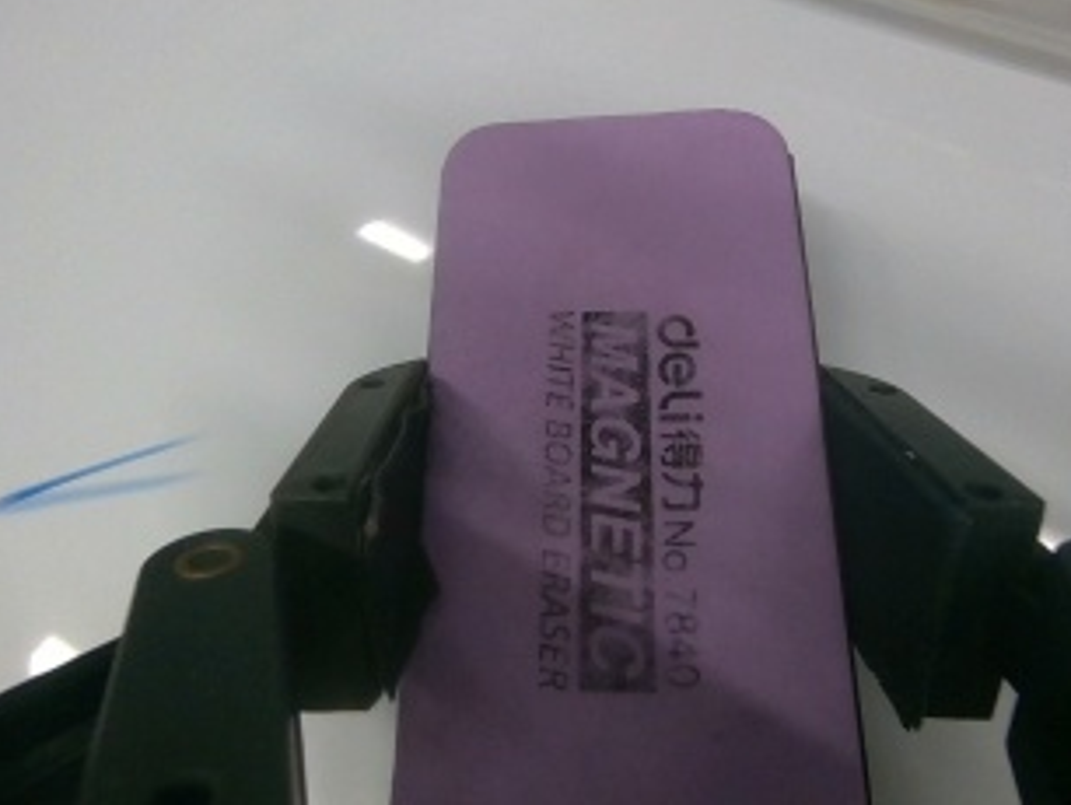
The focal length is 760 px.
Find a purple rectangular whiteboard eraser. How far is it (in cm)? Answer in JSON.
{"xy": [628, 673], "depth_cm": 7.7}
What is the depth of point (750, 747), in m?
0.073
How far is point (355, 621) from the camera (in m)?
0.070
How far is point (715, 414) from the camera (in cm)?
8.3
